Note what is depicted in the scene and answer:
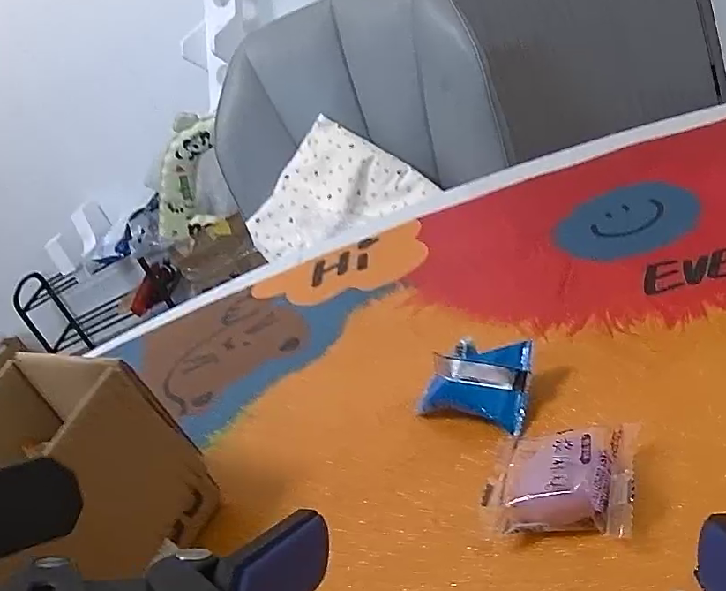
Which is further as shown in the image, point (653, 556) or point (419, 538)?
point (419, 538)

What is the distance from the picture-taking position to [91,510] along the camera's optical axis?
28.1 cm

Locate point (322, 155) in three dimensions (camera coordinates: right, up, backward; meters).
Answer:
(-0.070, 0.226, -1.058)

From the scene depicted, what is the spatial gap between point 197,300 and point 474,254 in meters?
0.290

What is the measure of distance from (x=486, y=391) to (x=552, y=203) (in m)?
0.208

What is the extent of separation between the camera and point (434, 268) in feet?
1.493

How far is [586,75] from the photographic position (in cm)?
183.6

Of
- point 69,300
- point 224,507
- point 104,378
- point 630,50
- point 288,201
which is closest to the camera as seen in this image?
point 104,378

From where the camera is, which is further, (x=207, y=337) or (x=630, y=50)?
(x=630, y=50)

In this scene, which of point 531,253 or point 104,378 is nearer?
point 104,378

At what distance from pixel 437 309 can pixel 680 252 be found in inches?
6.00

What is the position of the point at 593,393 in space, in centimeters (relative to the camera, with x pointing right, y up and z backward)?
(10.6, -4.5, -29.2)

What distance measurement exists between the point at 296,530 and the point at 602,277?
286 millimetres

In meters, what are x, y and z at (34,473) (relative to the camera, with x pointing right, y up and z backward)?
(-0.078, -0.038, -0.135)

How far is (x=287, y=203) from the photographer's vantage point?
1.069 m

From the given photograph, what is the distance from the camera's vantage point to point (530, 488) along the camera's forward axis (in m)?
0.234

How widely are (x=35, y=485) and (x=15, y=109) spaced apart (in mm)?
2359

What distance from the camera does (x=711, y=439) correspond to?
23.8cm

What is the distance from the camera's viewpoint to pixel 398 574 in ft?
0.858

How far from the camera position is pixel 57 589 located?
0.080 m

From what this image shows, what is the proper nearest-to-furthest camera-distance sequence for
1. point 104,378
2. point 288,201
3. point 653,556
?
point 653,556, point 104,378, point 288,201

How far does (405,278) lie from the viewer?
1.519 feet

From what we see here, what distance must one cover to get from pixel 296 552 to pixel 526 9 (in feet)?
6.267
